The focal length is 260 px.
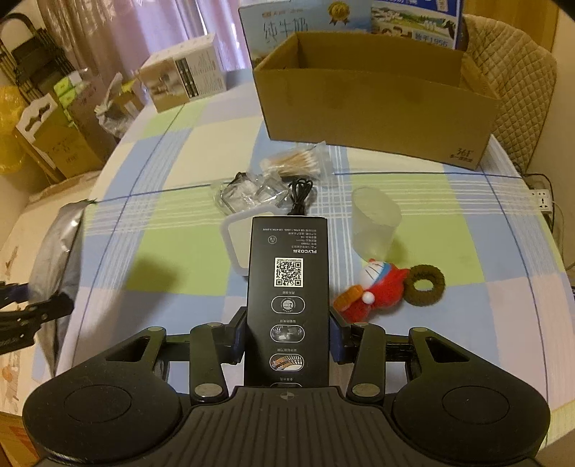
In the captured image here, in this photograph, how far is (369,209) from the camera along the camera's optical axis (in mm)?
232

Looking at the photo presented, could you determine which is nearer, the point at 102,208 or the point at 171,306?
the point at 171,306

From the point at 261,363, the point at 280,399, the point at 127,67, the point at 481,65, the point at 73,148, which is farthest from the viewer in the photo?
the point at 127,67

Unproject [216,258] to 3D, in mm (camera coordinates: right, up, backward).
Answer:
(-85, -12, -315)

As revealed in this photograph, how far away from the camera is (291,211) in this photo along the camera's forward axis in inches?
12.31

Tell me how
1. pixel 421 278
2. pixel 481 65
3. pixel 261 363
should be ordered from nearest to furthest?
pixel 261 363 → pixel 421 278 → pixel 481 65

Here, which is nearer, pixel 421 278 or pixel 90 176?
pixel 421 278

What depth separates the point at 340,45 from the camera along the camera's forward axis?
40.1 cm

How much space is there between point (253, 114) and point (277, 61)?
0.427 feet

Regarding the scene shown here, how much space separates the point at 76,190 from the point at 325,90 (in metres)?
1.213

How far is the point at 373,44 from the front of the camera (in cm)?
37.6

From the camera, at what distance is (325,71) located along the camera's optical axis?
0.917 feet

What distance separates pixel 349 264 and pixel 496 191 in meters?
0.268

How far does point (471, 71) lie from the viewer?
295 mm

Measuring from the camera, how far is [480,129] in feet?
0.874

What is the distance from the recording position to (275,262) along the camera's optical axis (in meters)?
0.124

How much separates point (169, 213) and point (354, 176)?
0.883 ft

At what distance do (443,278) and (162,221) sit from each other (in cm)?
37.0

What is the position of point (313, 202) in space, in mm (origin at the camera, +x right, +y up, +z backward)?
(33, 58, -339)

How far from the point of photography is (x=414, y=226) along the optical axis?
0.299 m

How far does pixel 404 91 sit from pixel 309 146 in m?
0.158

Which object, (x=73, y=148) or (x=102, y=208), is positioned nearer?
(x=102, y=208)

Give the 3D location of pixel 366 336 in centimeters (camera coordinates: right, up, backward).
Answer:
(2.7, -3.0, -8.5)
